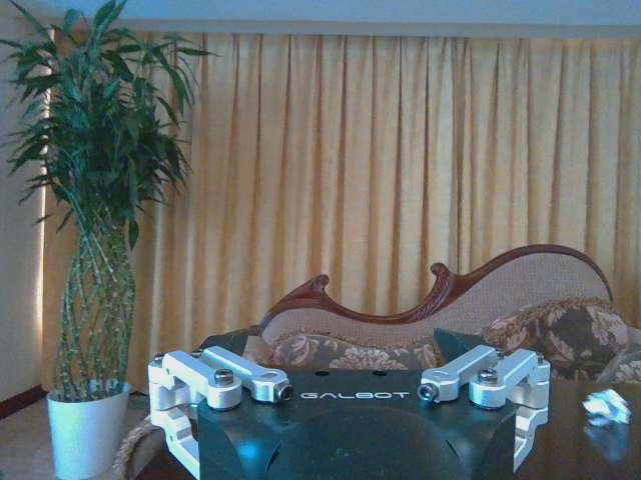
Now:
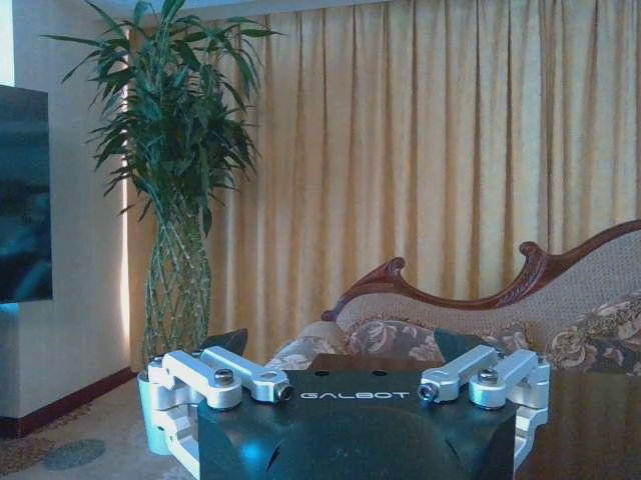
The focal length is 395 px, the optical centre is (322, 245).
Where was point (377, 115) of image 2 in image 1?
[308, 139]
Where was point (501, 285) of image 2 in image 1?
[417, 301]
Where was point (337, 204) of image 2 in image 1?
[267, 222]
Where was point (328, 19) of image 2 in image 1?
[264, 46]
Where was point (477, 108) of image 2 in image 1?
[398, 140]
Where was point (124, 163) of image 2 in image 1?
[44, 170]
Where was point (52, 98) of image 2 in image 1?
out of view
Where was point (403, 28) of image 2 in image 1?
[334, 61]
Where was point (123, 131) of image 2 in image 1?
[44, 137]
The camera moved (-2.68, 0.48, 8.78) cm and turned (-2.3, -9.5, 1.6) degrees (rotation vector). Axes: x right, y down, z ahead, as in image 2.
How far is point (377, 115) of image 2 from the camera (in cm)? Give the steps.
In image 1: (308, 139)
Lens distortion: small
Corrected for the turn = (308, 139) rotated by (2.3, 9.5, -1.6) degrees = (371, 120)
Disparity in x = 371 − 377 = -6 px, too small to triangulate
Depth by eye ≈ 229.2 cm
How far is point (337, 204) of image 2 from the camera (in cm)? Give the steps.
In image 1: (267, 222)
Lens distortion: small
Corrected for the turn = (267, 222) rotated by (2.3, 9.5, -1.6) degrees = (332, 207)
Disparity in x = 332 − 337 = -5 px, too small to triangulate
Depth by eye ≈ 236.2 cm
